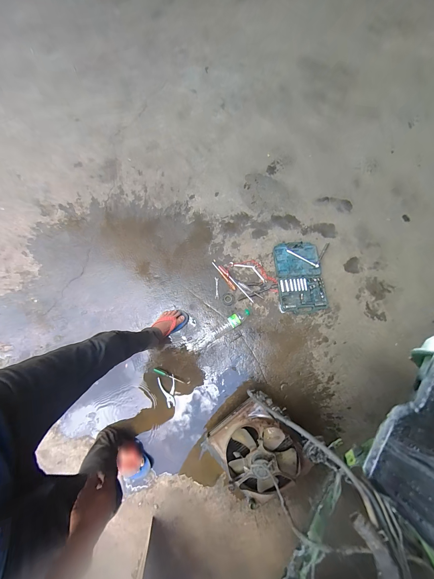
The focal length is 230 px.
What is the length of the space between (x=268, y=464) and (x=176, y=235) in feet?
3.588

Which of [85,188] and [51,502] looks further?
[85,188]

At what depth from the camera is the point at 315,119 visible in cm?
136.9

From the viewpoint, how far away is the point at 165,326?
1.099m

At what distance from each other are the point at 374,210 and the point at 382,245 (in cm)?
21.0

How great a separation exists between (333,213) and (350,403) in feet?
3.212

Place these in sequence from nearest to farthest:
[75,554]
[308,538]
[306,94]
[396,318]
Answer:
[75,554], [308,538], [396,318], [306,94]

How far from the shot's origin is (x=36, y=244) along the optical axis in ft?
4.086

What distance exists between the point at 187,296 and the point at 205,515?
38.06 inches

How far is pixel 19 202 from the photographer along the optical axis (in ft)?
4.201

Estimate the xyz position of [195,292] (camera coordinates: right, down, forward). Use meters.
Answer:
(-0.115, 0.016, 1.213)

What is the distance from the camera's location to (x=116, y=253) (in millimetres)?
1233

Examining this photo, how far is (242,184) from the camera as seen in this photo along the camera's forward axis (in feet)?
4.428

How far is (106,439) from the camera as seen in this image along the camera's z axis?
945mm

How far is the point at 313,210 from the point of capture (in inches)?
50.79

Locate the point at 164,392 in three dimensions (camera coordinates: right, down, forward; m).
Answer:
(-0.248, 0.482, 1.085)

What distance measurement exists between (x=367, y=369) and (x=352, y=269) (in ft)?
1.637

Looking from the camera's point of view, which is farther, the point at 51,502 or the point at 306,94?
the point at 306,94

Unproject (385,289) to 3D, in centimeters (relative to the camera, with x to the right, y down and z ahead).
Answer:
(86.5, -0.1, 118.6)

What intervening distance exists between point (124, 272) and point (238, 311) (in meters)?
0.635

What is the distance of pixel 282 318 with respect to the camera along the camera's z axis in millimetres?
1175

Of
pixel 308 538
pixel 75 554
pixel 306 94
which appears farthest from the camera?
pixel 306 94

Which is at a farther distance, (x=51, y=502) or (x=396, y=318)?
(x=396, y=318)
